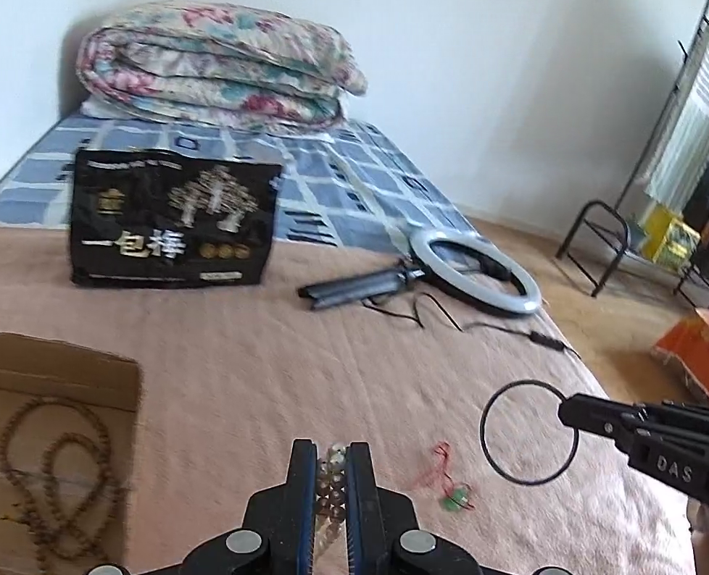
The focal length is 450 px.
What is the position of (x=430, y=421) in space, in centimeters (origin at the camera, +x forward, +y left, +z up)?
(44.4, -8.0, -13.7)

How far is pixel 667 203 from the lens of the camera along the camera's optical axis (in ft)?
5.914

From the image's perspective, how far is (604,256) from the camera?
7.624ft

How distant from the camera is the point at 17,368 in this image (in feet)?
0.943

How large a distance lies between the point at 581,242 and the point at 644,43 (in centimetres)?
119.4

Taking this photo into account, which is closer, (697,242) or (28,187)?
(28,187)

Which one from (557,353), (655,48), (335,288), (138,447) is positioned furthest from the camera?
(655,48)

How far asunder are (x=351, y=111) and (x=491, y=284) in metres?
1.126

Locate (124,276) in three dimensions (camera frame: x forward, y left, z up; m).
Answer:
(0.447, 0.252, 0.017)

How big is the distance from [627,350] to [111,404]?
5.903 feet

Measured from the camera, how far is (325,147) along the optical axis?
1.159 metres

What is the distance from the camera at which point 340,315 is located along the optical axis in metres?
0.547

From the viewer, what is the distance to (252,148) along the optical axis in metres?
0.997

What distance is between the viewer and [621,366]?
1423 mm

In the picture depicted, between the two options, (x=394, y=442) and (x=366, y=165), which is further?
(x=366, y=165)

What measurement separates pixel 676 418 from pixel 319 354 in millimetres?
355

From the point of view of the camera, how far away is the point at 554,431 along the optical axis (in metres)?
0.491

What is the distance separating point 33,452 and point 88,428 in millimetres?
52

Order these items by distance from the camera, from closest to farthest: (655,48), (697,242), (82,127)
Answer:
(82,127)
(655,48)
(697,242)

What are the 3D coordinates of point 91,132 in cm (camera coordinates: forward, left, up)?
(85.2, 58.7, 37.5)

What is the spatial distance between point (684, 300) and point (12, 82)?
142.39 inches

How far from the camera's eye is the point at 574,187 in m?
2.122

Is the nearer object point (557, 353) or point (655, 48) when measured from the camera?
point (557, 353)
